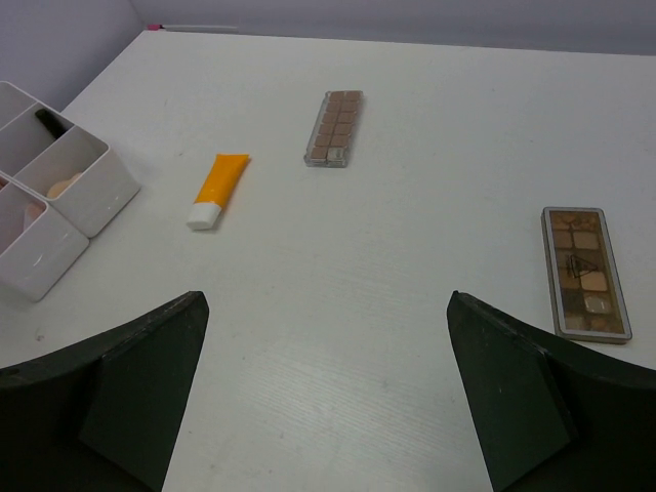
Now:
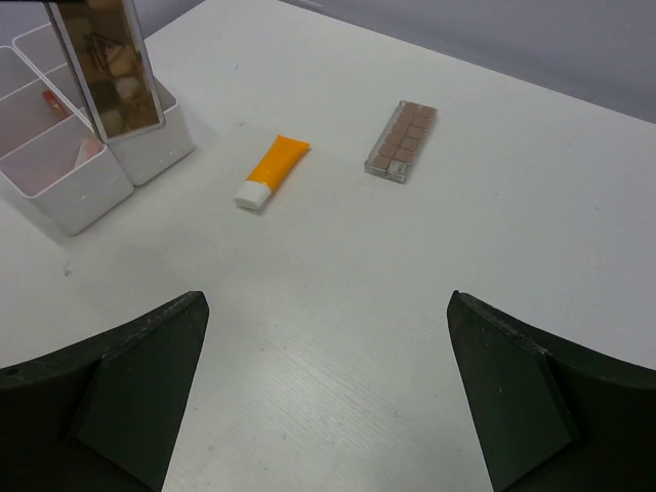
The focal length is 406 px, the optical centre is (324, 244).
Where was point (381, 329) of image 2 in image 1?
[353, 307]
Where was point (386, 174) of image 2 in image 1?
[327, 163]
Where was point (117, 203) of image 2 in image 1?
[75, 258]
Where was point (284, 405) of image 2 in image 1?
[275, 405]
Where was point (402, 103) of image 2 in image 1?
[328, 93]
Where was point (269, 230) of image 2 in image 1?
[226, 244]
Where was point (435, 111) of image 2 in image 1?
[360, 93]
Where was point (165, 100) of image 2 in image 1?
[99, 149]
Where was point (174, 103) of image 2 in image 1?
[107, 148]
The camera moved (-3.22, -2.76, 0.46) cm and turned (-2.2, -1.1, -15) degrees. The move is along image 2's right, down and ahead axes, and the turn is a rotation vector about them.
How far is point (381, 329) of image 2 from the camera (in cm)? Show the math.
In image 1: (353, 307)
Lens distortion: small
With the camera's turn undone = (353, 307) rotated by (2.2, 1.1, 15) degrees = (345, 298)
Parallax in x = 345 − 381 = -36 px
Pixels from centre = 345 − 324 = 21 px
Depth = (focal length × move right − pixels from centre × move ahead) ÷ parallax = (406 × (-3.22) − 21 × 0.46) ÷ (-36) = (-1307.32 − 9.66) ÷ (-36) = -1316.98 ÷ (-36) = 36.6 cm
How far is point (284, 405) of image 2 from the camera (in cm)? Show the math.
In image 1: (275, 405)
Lens distortion: small
With the camera's turn undone = (275, 405) rotated by (2.2, 1.1, 15) degrees = (246, 370)
Parallax in x = 246 − 284 = -38 px
Pixels from centre = 246 − 324 = -78 px
Depth = (focal length × move right − pixels from centre × move ahead) ÷ parallax = (406 × (-3.22) − (-78) × 0.46) ÷ (-38) = (-1307.32 − (-35.88)) ÷ (-38) = -1271.44 ÷ (-38) = 33.5 cm
